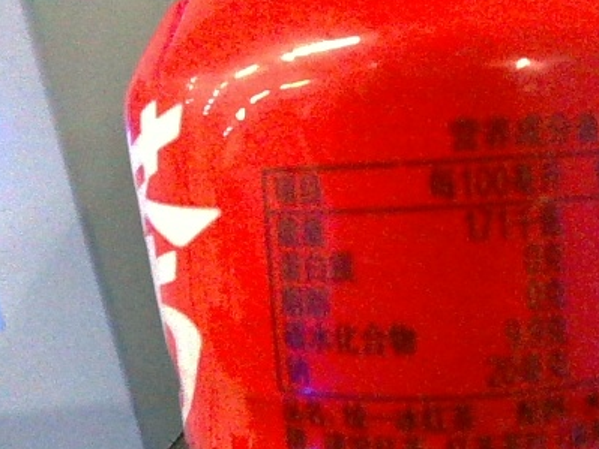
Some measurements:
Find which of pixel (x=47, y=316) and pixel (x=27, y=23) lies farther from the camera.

Pixel (x=47, y=316)

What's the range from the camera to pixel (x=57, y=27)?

24.1 centimetres

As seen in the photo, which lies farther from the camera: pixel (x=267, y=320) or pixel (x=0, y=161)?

Pixel (x=0, y=161)

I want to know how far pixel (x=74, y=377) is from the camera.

28.8 centimetres

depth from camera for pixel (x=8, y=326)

27.6 centimetres

